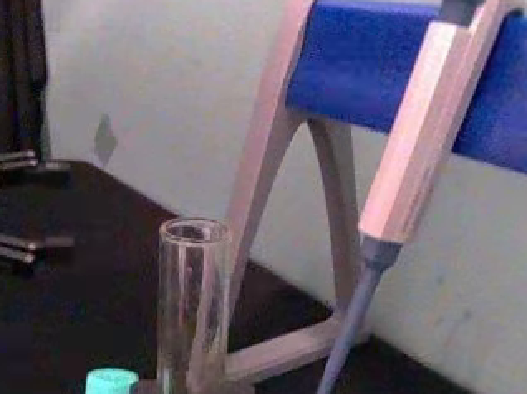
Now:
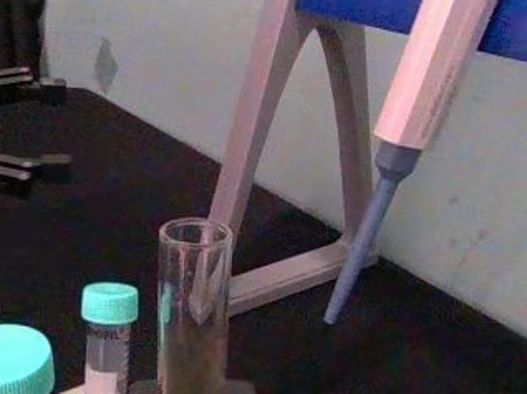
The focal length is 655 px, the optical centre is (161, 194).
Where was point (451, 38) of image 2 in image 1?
[426, 142]
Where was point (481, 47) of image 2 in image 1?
[454, 150]
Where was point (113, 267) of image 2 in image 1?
[111, 343]
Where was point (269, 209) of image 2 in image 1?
[263, 286]
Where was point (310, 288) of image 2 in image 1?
[304, 366]
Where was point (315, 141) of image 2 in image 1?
[307, 220]
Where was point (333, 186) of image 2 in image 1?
[325, 265]
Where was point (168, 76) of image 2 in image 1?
[165, 153]
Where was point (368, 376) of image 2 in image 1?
out of view
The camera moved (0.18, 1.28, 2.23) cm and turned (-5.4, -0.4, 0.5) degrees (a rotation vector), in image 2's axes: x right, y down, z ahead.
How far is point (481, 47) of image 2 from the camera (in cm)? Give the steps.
In image 1: (454, 150)
Lens distortion: small
Without the rotation = (454, 150) rotated by (5.4, 0.4, -0.5) degrees = (462, 85)
Shift in y = 85 - 47 = 38 px
Pixels from centre = 85 - 194 = -109 px
Depth = (focal length * move down - pixels from centre * move ahead) / shift = (655 * 1.28 - (-109) * 2.23) / 38 = (838.4 - (-243.07)) / 38 = 1081.47 / 38 = 28.5 cm
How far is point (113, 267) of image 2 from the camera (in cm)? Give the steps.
In image 1: (111, 343)
Lens distortion: small
Without the rotation = (111, 343) rotated by (5.4, 0.4, -0.5) degrees = (117, 280)
Shift in y = 280 - 267 = 13 px
Pixels from centre = 280 - 194 = 86 px
Depth = (focal length * move down - pixels from centre * move ahead) / shift = (655 * 1.28 - 86 * 2.23) / 13 = (838.4 - 191.78) / 13 = 646.62 / 13 = 49.7 cm
